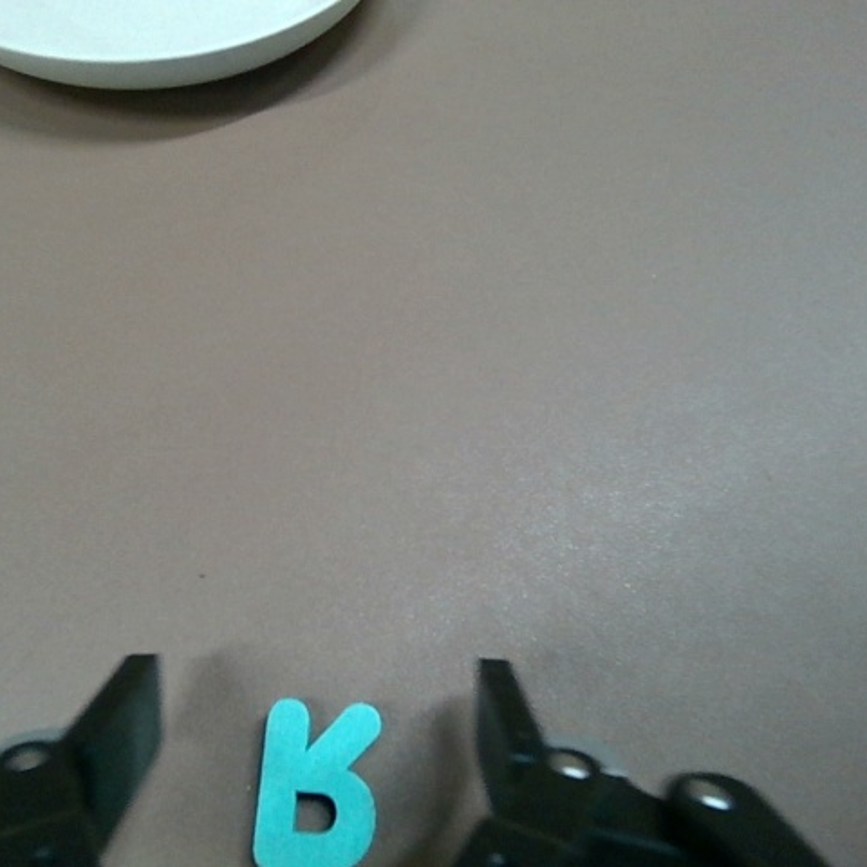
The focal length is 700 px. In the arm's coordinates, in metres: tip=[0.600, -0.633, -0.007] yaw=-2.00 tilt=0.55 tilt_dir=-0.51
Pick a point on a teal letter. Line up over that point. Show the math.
Teal letter: at (297, 768)
Spot straight below the gripper: (317, 706)
Gap right in the picture ≈ -0.004 m
Gap up in the picture ≈ -0.013 m
Picture right, in the arm's axes = (cos(yaw), sin(yaw)) = (cos(-2.00), sin(-2.00)) = (-0.416, -0.909)
Picture up, in the arm's axes = (-sin(yaw), cos(yaw)) = (0.909, -0.416)
Move = gap right × picture right + gap up × picture up = -0.004 × (-0.416, -0.909) + (-0.013) × (0.909, -0.416) = (-0.010, 0.009) m
Goal = tip + move = (0.600, -0.633) + (-0.010, 0.009) = (0.590, -0.624) m
Distance to move = √((-0.010)² + 0.009²) = 0.013 m
Already lined up (within 0.02 m)? 0.013 < 0.02, so yes
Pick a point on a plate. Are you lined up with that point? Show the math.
Plate: at (49, 31)
Spot straight below the gripper: (317, 706)
Gap right in the picture ≈ -0.101 m
Gap up in the picture ≈ 0.236 m
Picture right, in the arm's axes = (cos(yaw), sin(yaw)) = (cos(-2.00), sin(-2.00)) = (-0.416, -0.909)
Picture up, in the arm's axes = (-sin(yaw), cos(yaw)) = (0.909, -0.416)
Move = gap right × picture right + gap up × picture up = -0.101 × (-0.416, -0.909) + 0.236 × (0.909, -0.416) = (0.257, -0.006) m
Goal = tip + move = (0.600, -0.633) + (0.257, -0.006) = (0.857, -0.639) m
Distance to move = √(0.257² + (-0.006)²) = 0.257 m
Lined up (within 0.02 m)? 0.257 ≥ 0.02, so no
